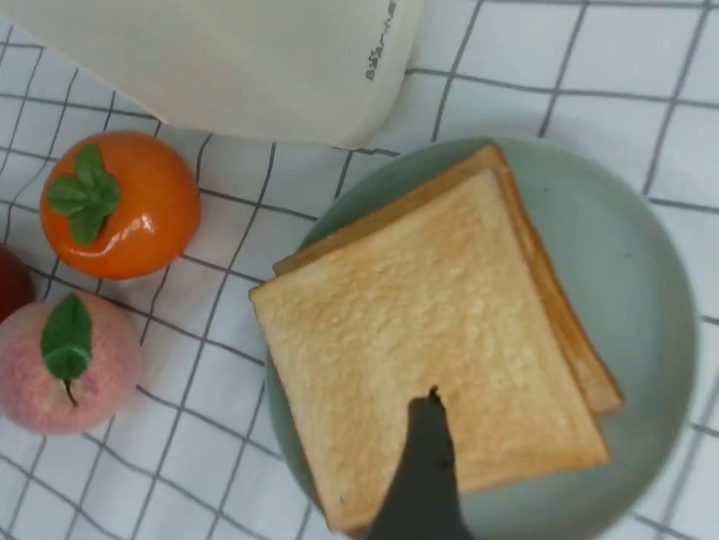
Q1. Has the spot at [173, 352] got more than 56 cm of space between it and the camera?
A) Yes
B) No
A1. B) No

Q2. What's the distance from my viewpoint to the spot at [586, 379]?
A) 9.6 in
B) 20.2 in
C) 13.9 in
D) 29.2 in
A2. A) 9.6 in

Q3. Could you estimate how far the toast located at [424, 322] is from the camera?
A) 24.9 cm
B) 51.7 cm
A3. A) 24.9 cm

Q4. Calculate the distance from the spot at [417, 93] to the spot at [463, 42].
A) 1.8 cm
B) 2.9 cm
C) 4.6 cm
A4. B) 2.9 cm

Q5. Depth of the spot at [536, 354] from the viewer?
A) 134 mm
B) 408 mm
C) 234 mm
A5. C) 234 mm

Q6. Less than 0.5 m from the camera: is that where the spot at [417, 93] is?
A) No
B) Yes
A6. B) Yes

